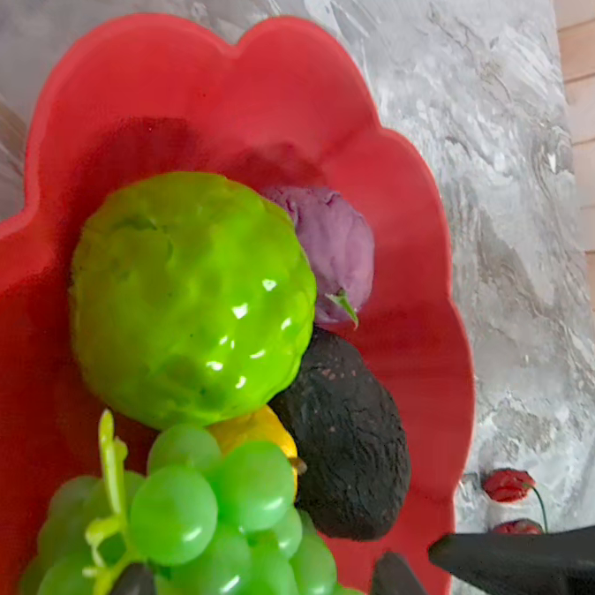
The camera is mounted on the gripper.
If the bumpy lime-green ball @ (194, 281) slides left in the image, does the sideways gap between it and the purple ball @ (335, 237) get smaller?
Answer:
no
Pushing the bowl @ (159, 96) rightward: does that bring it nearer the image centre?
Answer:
yes
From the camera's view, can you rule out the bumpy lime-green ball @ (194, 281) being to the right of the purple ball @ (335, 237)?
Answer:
yes
